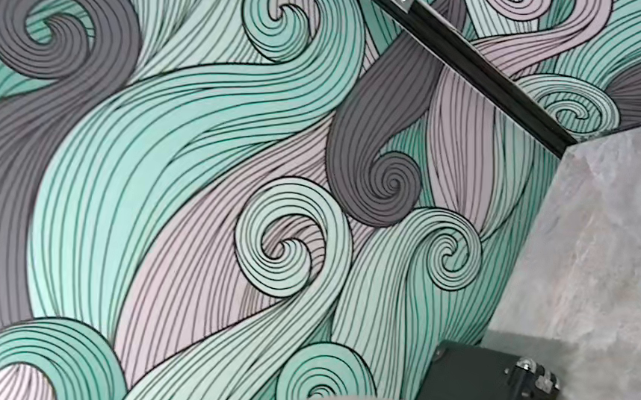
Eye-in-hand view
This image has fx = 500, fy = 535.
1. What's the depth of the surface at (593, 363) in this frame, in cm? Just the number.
54.1
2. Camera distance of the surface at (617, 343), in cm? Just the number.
53.0
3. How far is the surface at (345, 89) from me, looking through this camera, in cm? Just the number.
77.0
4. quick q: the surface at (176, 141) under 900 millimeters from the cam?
Yes.
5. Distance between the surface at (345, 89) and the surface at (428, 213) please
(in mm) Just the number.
219
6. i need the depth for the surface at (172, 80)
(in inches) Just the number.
27.6
